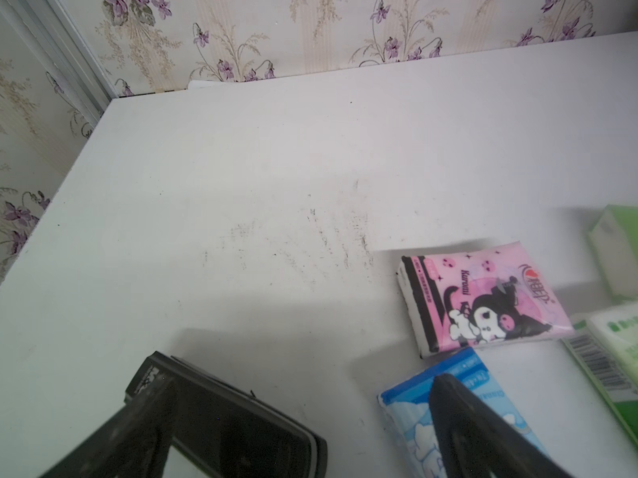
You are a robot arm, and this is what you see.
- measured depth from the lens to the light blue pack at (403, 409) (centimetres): 13
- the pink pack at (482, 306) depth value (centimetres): 15
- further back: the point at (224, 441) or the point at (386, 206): point at (386, 206)
